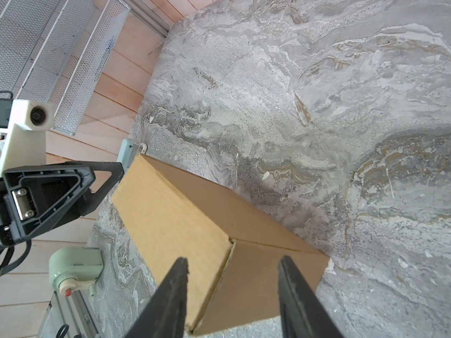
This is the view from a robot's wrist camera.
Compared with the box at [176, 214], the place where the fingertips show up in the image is lower.
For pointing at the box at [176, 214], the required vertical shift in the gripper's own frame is down.
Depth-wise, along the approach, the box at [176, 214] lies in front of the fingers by 5.3 centimetres.
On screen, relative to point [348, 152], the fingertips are lower.
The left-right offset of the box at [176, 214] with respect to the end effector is 4.1 centimetres left.
